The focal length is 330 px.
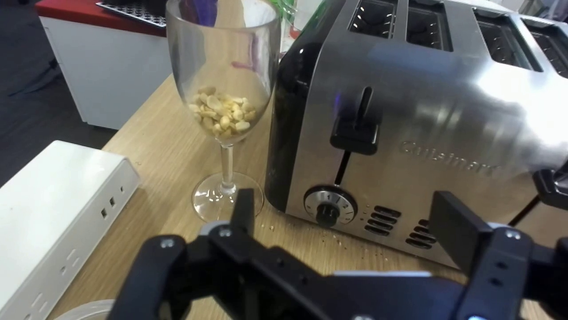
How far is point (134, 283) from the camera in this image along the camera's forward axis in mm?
89

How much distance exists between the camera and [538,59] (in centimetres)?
28.8

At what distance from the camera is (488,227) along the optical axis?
126mm

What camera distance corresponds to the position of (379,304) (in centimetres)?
8.3

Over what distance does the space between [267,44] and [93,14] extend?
129.0cm

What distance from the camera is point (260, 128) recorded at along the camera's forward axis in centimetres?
45.6

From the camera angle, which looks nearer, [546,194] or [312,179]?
[546,194]

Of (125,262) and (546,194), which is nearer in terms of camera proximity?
(546,194)

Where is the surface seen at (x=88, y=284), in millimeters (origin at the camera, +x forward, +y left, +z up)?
(277, 166, -104)

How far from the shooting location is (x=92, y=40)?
129.2 centimetres

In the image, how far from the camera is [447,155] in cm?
23.9

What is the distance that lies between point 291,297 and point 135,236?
0.926 ft

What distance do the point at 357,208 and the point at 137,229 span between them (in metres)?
0.217

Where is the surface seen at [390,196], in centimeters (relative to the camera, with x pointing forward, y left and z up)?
(28.2, -9.2, -3.0)

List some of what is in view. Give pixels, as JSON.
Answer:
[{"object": "wine glass", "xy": [224, 111]}]

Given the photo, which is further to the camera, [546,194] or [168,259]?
[546,194]

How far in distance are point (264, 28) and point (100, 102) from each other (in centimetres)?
158.5

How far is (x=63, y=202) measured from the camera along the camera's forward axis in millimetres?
268
